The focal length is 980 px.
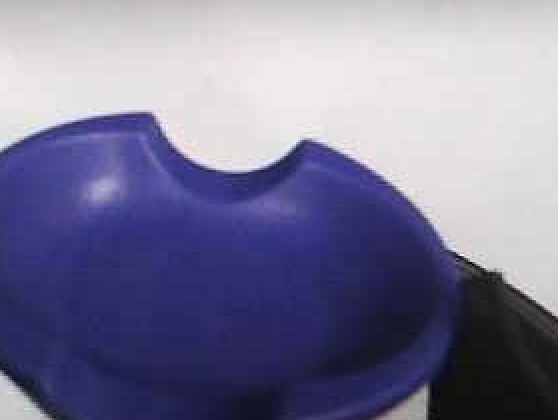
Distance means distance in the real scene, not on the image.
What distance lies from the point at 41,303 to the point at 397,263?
0.042 metres

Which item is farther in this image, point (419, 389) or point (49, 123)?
point (49, 123)

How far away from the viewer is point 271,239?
127 mm

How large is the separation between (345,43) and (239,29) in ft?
0.162

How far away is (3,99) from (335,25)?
13.8 cm

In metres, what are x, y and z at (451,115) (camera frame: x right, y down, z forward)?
(0.078, -0.043, 0.452)

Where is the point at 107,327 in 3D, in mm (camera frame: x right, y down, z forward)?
(-20, 13, 114)

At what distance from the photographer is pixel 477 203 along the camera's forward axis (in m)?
0.487

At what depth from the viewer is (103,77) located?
374 mm

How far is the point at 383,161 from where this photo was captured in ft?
1.479

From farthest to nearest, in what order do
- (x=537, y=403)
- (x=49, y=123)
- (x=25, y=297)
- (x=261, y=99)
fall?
(x=261, y=99) → (x=49, y=123) → (x=25, y=297) → (x=537, y=403)

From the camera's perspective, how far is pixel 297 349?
4.60 inches

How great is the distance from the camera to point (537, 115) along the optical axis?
47.2 centimetres

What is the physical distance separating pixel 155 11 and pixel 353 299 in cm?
26.8

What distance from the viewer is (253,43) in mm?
393

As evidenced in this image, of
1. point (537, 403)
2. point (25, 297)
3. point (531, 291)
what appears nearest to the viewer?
point (537, 403)

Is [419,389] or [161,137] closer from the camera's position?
[419,389]

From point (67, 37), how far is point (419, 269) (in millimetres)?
267

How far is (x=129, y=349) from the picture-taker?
113mm

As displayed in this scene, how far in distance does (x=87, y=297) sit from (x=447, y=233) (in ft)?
1.270

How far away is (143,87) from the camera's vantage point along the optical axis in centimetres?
38.4

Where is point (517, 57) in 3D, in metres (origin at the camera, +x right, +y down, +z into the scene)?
(0.108, -0.069, 0.449)
